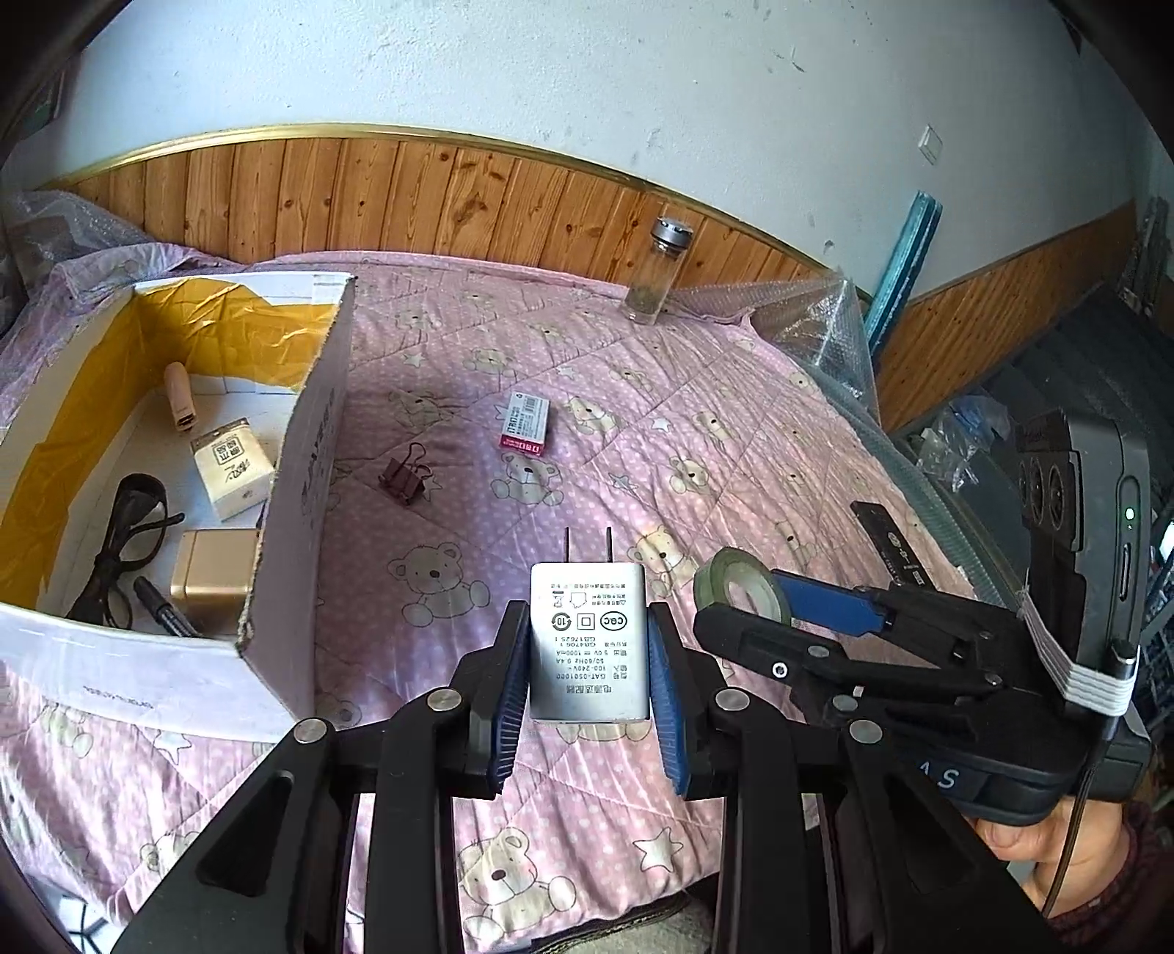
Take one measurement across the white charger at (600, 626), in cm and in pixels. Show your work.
Real size: about 2.9 cm
Edge pixels: (531, 630), (646, 625)
Size in the image = sqrt((646 - 531)^2 + (630 - 625)^2) = 115 px
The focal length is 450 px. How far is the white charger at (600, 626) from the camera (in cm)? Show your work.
Distance = focal length * real size / size in the image = 450 * 2.9 / 115 = 11.3 cm
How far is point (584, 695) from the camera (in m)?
0.106
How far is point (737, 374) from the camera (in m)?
0.704
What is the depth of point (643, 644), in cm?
10.9
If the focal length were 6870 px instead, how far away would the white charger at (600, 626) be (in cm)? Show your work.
Distance = focal length * real size / size in the image = 6870 * 2.9 / 115 = 173.2 cm
